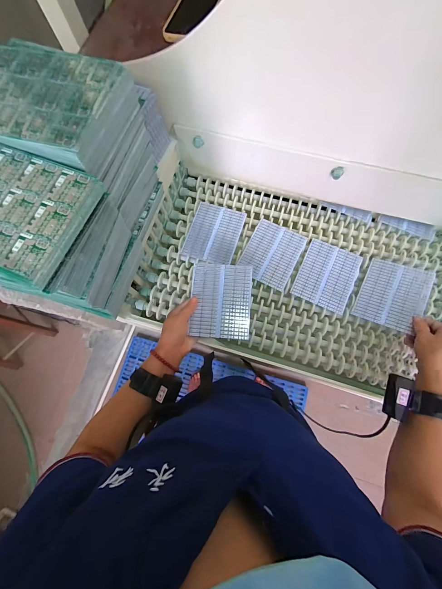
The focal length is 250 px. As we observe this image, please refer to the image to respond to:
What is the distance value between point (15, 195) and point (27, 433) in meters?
1.446

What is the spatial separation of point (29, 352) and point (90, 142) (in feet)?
4.916

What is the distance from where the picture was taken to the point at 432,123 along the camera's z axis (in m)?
0.498

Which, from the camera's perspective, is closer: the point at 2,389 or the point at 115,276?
the point at 115,276

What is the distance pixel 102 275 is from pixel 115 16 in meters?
0.516

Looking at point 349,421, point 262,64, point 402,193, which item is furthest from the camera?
point 349,421

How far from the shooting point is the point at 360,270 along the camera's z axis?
1.916 feet

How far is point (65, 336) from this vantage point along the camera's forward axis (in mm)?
1409

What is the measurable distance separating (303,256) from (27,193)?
20.19 inches

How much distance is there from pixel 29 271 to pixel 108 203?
0.462 feet

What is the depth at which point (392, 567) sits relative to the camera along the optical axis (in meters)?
0.197

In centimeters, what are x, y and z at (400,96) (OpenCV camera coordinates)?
(34.9, -38.4, 49.2)

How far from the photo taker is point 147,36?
0.470 m

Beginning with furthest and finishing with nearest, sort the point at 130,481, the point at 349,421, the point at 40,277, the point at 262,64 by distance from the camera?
the point at 349,421 → the point at 262,64 → the point at 40,277 → the point at 130,481

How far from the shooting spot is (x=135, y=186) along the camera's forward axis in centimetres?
43.0

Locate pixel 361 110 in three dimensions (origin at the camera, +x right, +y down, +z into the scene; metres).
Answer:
(0.294, -0.384, 0.529)

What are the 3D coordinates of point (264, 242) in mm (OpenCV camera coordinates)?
(102, -120, 591)

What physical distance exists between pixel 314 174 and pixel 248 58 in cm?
26.4

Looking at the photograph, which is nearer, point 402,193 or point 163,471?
point 163,471

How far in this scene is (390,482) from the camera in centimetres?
39.2

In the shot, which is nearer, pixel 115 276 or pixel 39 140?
pixel 39 140

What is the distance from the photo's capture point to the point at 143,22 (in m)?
0.483

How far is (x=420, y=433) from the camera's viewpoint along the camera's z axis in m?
0.395
